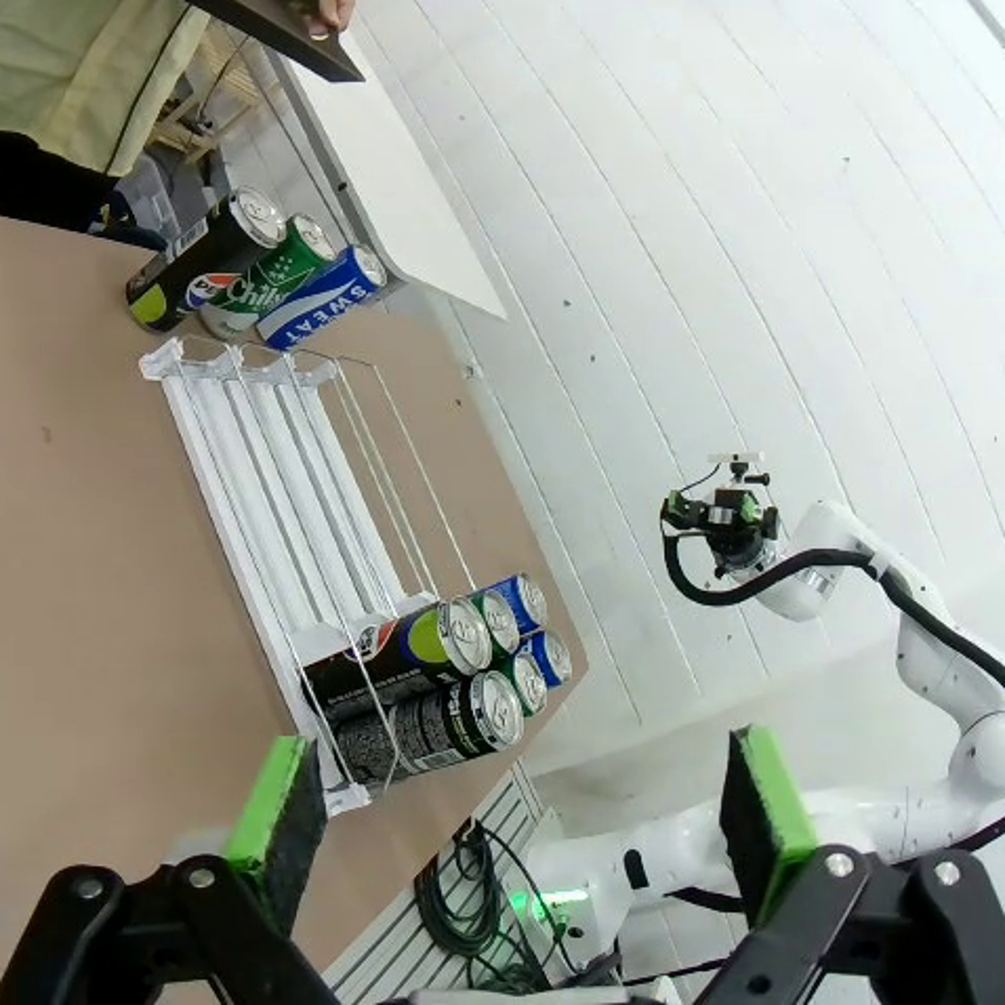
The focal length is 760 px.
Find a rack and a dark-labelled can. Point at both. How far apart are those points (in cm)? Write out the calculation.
Rack: pixel (259, 411), depth ≈ 67.2 cm
Dark-labelled can: pixel (469, 720), depth ≈ 48.7 cm
Gap in the image plane ≈ 28.6 cm
Depth gap = 67.2 - 48.7 = 18.5 cm
Straight-line distance = √(gap in the image plane² + depth gap²) = √(28.6² + 18.5²) = 34.1 cm
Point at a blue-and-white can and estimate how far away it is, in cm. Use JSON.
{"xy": [549, 652], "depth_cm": 64.1}
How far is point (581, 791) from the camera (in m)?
2.06
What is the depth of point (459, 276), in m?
1.52
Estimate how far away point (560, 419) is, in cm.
200.8
